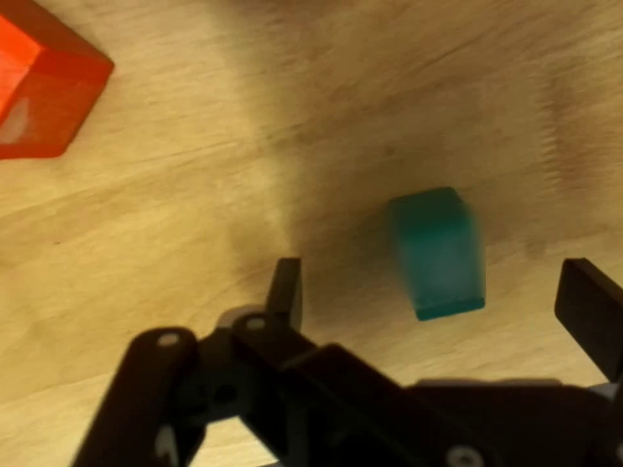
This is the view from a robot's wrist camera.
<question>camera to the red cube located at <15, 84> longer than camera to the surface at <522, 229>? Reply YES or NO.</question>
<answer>NO</answer>
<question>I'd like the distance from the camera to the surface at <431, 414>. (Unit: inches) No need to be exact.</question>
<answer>3</answer>
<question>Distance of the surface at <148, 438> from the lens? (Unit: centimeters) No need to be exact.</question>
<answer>8</answer>
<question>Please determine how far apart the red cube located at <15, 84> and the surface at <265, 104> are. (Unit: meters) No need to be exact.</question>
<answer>0.07</answer>
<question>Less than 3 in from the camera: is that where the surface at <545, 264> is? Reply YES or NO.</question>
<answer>NO</answer>
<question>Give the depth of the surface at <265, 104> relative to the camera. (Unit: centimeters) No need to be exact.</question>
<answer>17</answer>
